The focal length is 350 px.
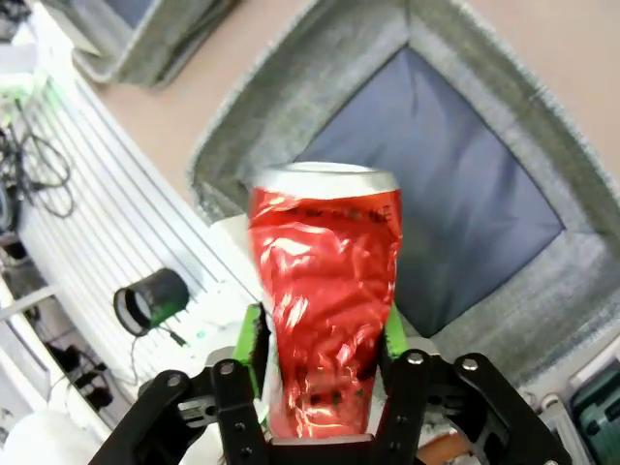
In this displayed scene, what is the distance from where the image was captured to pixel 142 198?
54.3 centimetres

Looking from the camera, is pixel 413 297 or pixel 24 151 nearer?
pixel 413 297

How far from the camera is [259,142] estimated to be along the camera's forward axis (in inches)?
11.58

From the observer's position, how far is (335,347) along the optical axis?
0.118 metres

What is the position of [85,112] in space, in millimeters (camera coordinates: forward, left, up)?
(540, 420, 238)

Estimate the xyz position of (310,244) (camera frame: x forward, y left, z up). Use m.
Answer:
(0.113, 0.000, -0.002)

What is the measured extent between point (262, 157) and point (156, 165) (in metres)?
0.135

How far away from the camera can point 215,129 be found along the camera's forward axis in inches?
9.10

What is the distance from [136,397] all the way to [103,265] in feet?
1.004

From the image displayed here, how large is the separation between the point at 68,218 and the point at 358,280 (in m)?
0.711

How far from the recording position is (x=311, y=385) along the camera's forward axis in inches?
4.78

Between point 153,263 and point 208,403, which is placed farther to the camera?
point 153,263

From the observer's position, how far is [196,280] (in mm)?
547

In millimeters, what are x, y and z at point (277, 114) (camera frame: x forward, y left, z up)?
(279, 27, 103)

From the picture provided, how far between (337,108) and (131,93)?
9.44 inches

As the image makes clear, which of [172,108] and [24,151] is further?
[24,151]

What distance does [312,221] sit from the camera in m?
0.113

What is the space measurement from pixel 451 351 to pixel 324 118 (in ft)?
0.767

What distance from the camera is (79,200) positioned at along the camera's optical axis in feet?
1.920

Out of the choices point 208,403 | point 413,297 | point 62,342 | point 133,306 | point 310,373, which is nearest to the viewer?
point 208,403

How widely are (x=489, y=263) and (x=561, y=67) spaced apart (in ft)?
0.616

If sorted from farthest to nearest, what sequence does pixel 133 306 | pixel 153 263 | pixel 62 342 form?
pixel 62 342 → pixel 153 263 → pixel 133 306

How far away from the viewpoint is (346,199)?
4.45 inches
